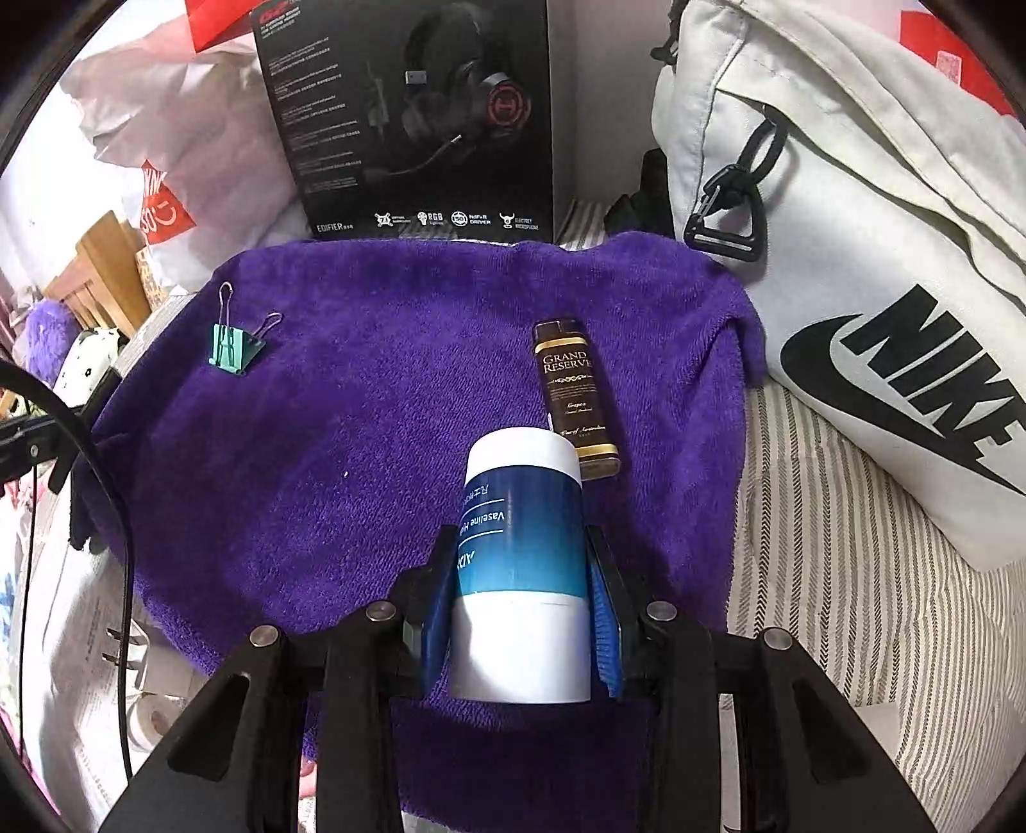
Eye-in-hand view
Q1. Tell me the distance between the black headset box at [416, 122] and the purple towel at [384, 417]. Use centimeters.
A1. approximately 18.8 cm

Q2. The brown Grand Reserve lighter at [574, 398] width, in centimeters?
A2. approximately 2.1 cm

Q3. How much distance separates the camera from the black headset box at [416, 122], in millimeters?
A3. approximately 181 mm

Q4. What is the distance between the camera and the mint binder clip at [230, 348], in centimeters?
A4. approximately 18.4 cm

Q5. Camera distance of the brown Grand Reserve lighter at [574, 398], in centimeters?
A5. approximately 15.0 cm

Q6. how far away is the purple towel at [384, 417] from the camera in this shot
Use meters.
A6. approximately 0.163 m

